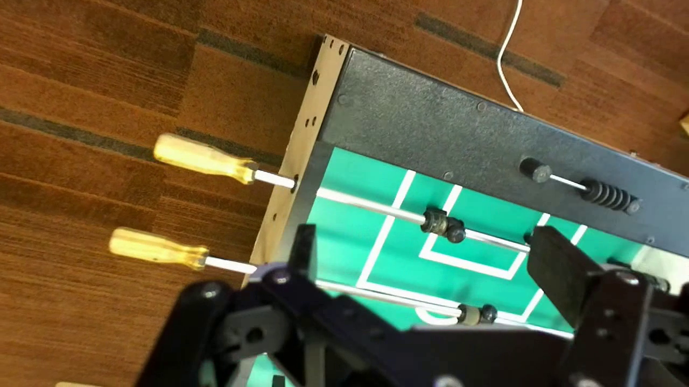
The real-world length of the handle at 183,152 comes to approximately 120 millimeters.
The width of the handle at 183,152 is 36 millimeters.
The range from the camera to the handle at 183,152 is 486 millimeters.
